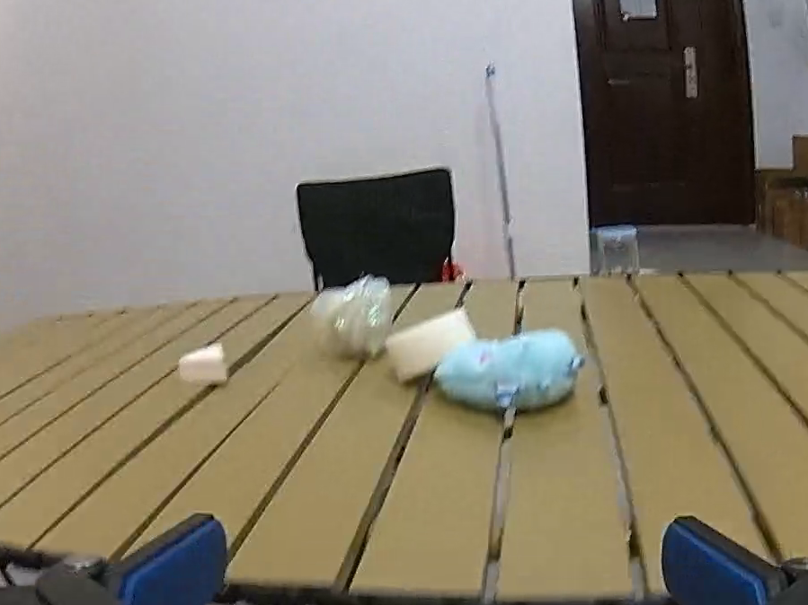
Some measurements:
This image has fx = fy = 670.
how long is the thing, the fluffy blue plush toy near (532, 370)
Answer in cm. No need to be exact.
9 cm

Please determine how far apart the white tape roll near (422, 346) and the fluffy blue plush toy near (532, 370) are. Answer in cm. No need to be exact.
9 cm

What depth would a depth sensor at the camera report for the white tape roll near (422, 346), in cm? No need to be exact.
44 cm

